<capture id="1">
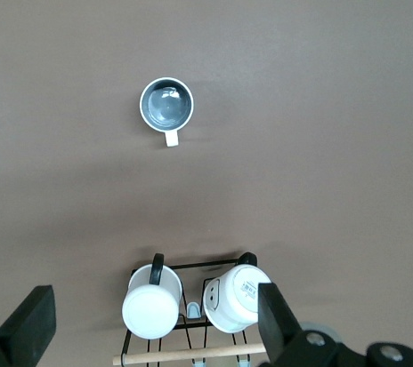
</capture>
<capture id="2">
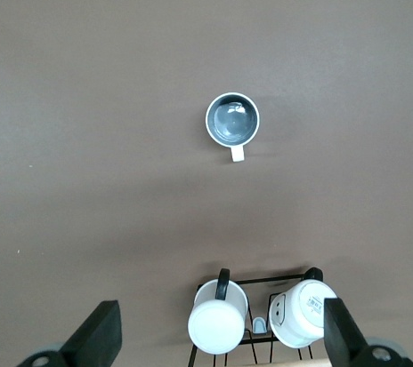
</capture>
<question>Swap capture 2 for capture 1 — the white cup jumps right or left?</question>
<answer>left</answer>
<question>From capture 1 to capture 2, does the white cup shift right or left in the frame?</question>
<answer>right</answer>
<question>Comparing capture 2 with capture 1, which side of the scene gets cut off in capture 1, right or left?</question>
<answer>left</answer>
